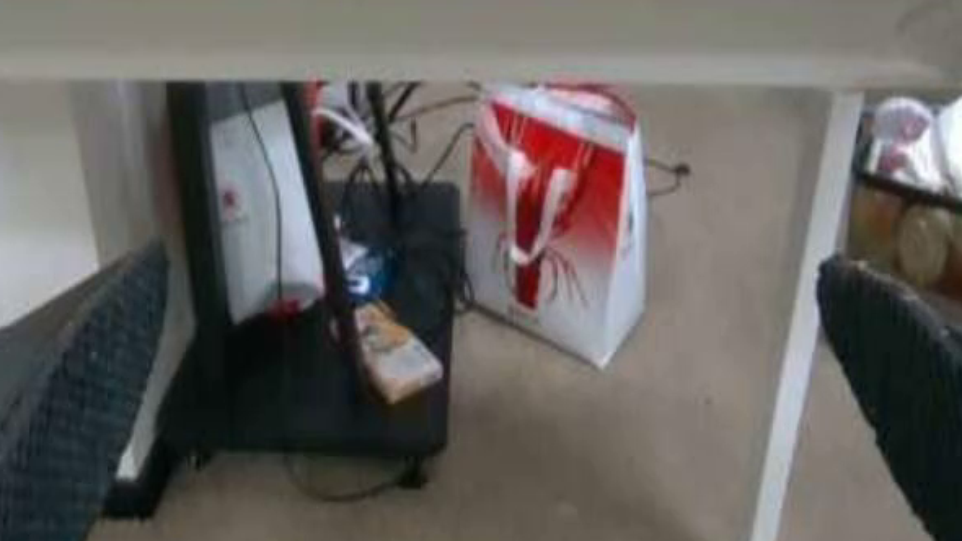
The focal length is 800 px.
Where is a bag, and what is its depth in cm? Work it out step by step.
Pixel: (560, 204)
Edge pixels: (466, 223), (646, 228)
Apparent span = sqrt((646 - 466)^2 + (228 - 223)^2) = 180 px
Actual span: about 33.0 cm
Depth = focal length * actual span / apparent span = 800 * 33.0 / 180 = 146.7 cm
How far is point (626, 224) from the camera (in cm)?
135.6
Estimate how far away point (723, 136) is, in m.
2.02
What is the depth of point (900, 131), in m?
1.33
